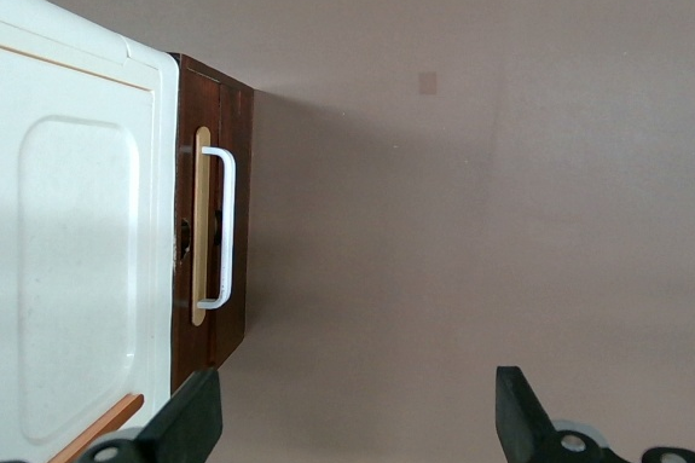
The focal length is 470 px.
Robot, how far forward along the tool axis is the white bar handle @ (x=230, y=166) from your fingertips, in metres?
About 0.330 metres.
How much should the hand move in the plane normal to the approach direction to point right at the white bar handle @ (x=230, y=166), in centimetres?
Move the gripper 15.1 centimetres left and 3.7 centimetres up.
